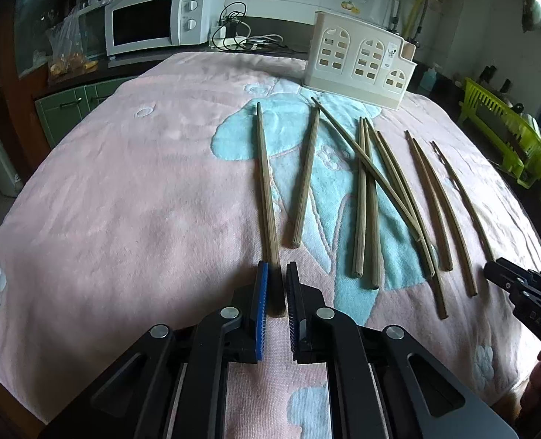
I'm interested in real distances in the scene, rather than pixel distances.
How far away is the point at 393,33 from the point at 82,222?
132.4 cm

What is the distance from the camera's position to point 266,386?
0.090 m

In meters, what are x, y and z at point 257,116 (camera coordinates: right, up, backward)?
(-0.015, 0.115, -0.237)

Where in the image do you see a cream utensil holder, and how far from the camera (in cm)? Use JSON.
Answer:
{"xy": [360, 59], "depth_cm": 28.2}

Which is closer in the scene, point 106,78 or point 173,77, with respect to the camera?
point 173,77

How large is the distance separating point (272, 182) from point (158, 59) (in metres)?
0.664

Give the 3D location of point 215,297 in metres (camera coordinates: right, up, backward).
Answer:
(-0.030, -0.042, -0.116)

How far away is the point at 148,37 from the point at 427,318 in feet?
3.307

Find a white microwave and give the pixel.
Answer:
(153, 18)

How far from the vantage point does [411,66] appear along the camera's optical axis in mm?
274

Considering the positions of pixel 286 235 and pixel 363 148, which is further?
pixel 363 148

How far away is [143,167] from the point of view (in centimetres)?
16.9

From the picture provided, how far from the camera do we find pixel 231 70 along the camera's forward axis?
0.358 m

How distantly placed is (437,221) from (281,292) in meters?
0.168

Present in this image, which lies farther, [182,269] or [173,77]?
[173,77]

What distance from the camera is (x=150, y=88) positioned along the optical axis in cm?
28.0

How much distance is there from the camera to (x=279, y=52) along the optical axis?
2.041 feet

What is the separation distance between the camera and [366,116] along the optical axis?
0.953 ft

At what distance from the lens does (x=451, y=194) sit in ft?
0.687
